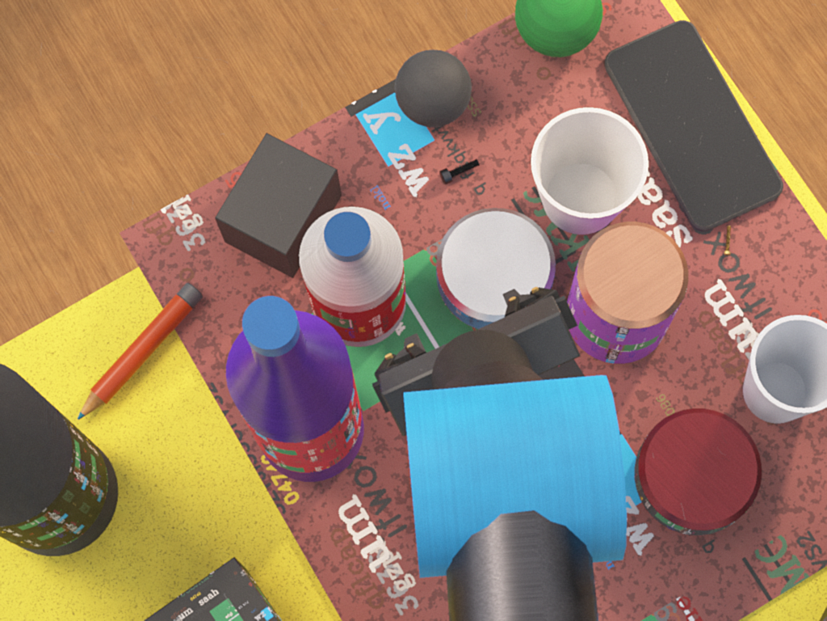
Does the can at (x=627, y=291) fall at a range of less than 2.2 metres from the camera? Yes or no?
Yes.

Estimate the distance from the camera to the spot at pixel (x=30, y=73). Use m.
Approx. 2.22 metres.

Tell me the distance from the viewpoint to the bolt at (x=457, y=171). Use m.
Approx. 1.24 metres.

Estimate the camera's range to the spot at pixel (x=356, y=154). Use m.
Approx. 1.26 metres.

